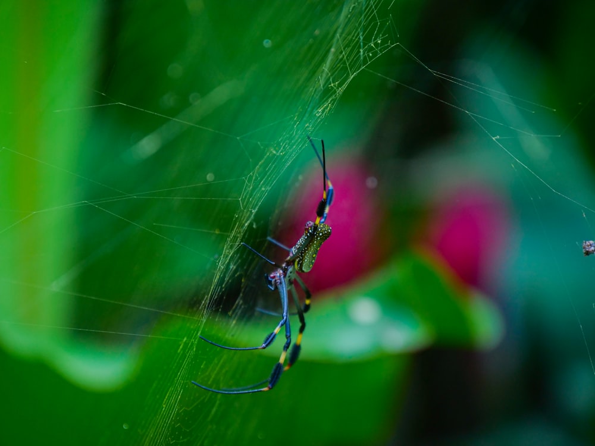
I want the one farther from the camera, pixel (264,124) or pixel (369,226).
pixel (369,226)

What's the camera depth reading for the spider? No need to be exact. Write numbers in words.
twenty-one centimetres

I need to know: is pixel (501,86) nearer the camera than pixel (238,50) is? True or false?
false

What is the Euclidean distance between pixel (501,86) and the spider at (287,282)? No need to be exact. Write numbers in words.
thirteen centimetres

Pixel (264,124) from pixel (238,50), distance? No need to be exact. Write numbers in words.
three centimetres

